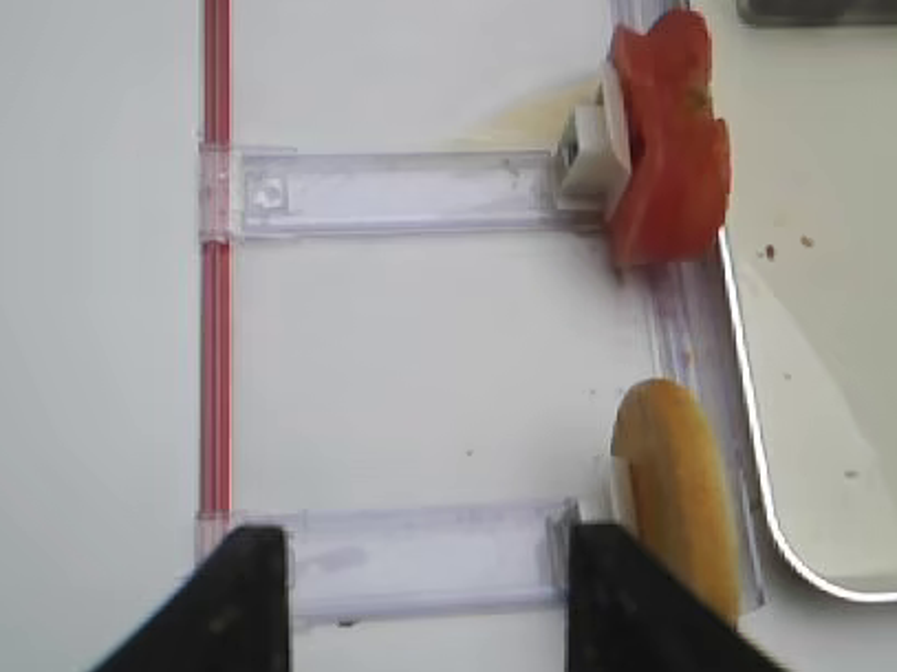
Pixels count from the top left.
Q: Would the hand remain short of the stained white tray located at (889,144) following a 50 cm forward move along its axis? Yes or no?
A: No
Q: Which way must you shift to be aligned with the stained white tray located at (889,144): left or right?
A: Right
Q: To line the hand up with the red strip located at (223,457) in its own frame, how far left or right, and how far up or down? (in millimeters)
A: 68 mm to the left, 100 mm down
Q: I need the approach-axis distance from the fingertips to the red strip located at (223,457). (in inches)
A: 9.2 in
